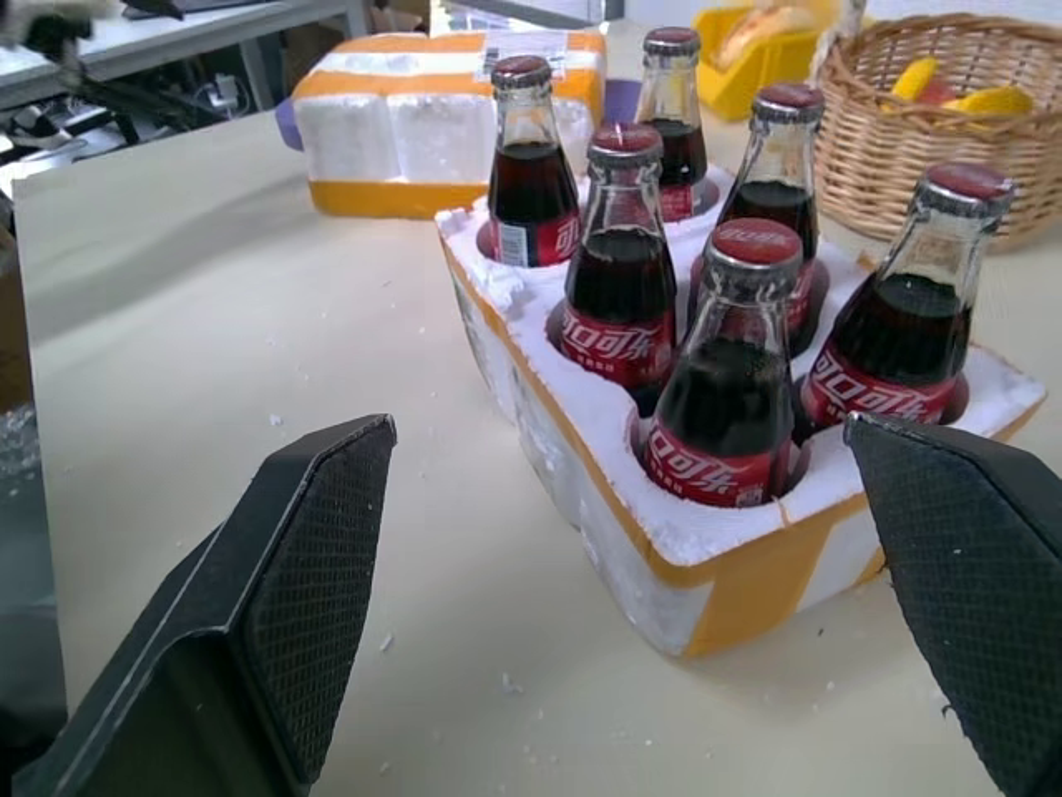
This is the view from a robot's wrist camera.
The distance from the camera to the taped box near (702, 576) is 22.1 cm.
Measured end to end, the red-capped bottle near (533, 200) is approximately 9.7 cm.
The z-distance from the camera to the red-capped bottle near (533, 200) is 32.8 cm.
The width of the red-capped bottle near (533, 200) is 3.6 cm.
